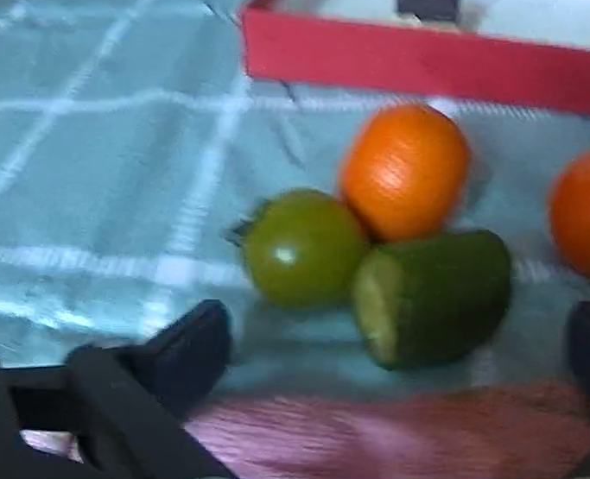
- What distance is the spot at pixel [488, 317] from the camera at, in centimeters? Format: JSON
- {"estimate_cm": 15.0}
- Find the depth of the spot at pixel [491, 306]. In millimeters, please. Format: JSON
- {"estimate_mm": 149}
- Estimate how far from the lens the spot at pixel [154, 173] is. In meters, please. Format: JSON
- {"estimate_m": 0.235}
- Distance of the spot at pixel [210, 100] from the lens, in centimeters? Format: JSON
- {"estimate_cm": 27.6}
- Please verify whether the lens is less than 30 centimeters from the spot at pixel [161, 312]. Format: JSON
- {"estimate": true}
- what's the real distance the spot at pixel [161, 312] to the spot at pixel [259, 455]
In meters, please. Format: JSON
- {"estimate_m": 0.064}
